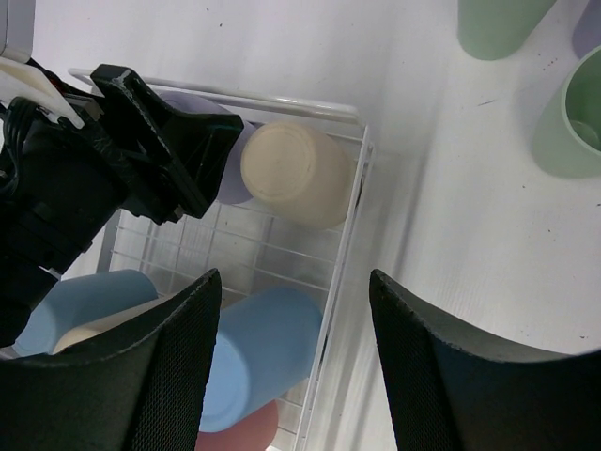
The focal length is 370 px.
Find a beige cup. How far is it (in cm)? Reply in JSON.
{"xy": [297, 169], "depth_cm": 22.4}
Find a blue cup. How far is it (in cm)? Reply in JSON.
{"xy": [268, 333], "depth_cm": 22.4}
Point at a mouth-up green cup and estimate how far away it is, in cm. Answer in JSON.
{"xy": [566, 145], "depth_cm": 24.2}
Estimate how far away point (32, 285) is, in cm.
17.5
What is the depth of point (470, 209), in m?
0.332
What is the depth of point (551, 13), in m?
0.324
